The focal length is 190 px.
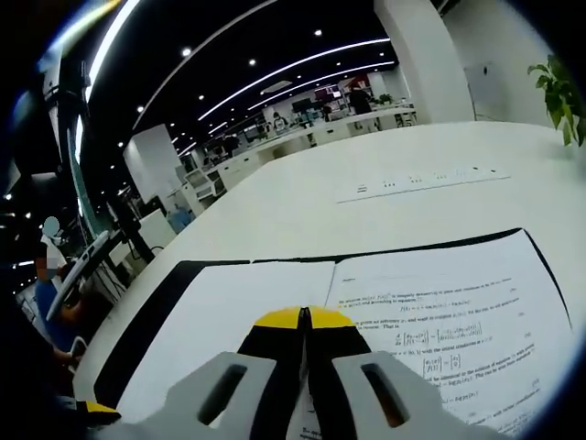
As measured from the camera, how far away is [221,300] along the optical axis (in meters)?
0.175

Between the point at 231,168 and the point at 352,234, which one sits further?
the point at 231,168

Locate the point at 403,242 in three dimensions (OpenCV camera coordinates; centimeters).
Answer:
(9.4, 1.6, 15.9)

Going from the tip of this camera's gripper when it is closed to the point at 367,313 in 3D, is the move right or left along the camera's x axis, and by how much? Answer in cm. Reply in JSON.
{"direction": "right", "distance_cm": 3.8}

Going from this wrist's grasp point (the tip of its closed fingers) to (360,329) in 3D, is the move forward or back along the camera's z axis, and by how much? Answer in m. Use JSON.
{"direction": "back", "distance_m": 0.025}

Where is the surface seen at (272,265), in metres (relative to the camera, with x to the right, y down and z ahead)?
(-0.029, 0.042, 0.195)

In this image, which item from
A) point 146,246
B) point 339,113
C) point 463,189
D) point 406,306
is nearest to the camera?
point 406,306

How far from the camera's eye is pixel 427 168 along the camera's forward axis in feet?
0.888

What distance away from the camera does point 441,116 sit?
5.326 ft

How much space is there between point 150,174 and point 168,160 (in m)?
0.659

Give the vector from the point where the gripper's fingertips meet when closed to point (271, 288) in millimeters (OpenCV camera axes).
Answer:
(-30, -5, 39)

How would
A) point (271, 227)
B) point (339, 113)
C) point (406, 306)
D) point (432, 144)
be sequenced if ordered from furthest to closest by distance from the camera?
point (339, 113) > point (432, 144) > point (271, 227) > point (406, 306)

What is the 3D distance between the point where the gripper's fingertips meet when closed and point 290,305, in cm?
1.8

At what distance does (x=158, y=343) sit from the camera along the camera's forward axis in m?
0.141

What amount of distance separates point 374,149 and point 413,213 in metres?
0.345

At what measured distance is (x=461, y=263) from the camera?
0.102 meters

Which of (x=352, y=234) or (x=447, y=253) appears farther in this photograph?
(x=352, y=234)

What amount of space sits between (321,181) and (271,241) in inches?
7.63

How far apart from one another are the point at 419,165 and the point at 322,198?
190 millimetres

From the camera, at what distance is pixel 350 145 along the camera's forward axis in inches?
24.60

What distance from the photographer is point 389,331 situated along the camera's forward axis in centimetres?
9.1

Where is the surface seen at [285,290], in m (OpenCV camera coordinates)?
(-0.013, 0.055, 0.156)

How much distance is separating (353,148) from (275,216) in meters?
0.399

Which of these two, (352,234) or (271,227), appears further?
(271,227)

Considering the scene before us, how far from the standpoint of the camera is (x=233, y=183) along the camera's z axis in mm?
2557

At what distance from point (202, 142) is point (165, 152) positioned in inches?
57.99

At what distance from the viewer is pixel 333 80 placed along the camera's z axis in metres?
5.113
